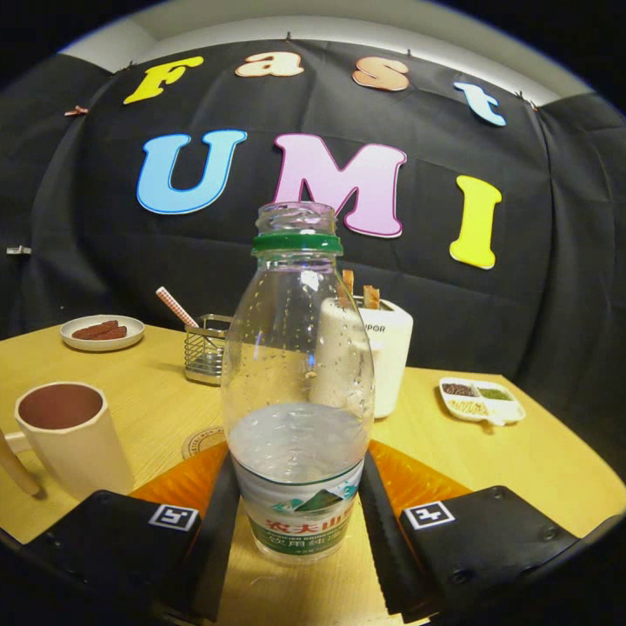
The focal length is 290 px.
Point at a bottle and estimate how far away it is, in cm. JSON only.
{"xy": [298, 363], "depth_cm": 9.2}
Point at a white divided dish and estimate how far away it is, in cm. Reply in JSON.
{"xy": [476, 407], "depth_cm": 37.5}
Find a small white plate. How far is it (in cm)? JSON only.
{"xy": [86, 344], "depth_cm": 44.3}
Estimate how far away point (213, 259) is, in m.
0.664
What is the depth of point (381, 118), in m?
0.548
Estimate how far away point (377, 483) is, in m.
0.095
